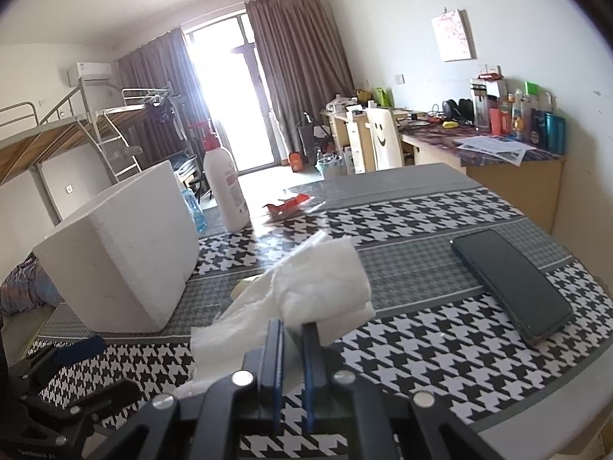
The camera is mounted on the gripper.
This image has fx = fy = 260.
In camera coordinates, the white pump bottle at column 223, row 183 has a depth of 39.6 cm.
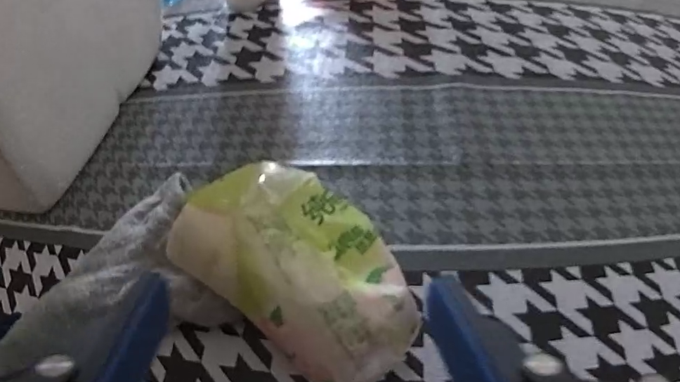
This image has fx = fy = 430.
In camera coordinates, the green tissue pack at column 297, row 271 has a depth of 11.9 cm.
